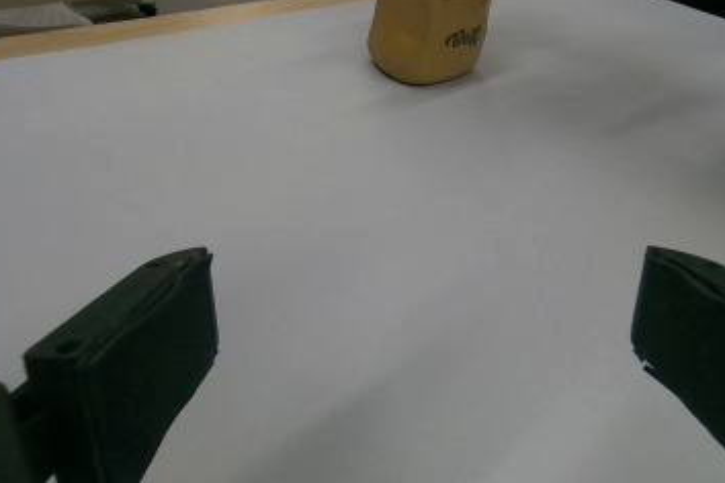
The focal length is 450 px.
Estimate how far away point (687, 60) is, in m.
0.396
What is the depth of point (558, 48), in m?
0.390
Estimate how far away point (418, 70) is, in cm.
30.0
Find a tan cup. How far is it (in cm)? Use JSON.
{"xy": [429, 25], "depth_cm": 28.2}
